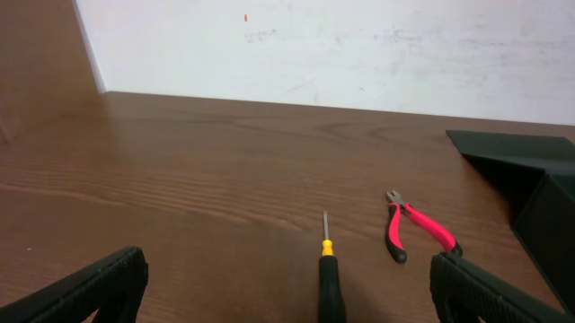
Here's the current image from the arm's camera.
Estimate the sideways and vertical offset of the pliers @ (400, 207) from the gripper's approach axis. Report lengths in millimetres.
right 134, down 133
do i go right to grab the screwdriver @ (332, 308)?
Yes.
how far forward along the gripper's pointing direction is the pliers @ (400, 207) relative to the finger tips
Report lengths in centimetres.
22.2
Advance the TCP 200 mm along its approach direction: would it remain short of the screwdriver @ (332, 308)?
No.
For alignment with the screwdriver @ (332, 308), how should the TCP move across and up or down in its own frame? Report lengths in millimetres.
right 37, down 144
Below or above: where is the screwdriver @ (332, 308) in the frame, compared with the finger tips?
Below.
